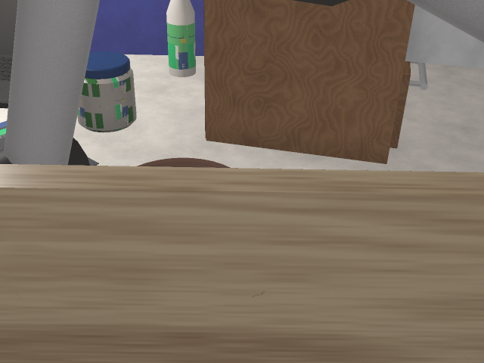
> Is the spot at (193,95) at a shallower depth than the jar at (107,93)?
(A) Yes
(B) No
B
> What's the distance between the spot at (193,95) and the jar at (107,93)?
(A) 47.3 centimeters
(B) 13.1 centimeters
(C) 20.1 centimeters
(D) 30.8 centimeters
C
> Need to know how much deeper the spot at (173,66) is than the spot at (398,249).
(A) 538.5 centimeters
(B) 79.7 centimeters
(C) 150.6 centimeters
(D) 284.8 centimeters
B
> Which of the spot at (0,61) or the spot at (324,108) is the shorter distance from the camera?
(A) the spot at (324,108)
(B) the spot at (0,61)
A
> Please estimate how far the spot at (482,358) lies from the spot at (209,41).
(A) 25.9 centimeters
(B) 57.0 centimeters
B
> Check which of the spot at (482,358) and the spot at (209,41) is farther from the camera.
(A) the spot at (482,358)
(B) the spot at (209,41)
B
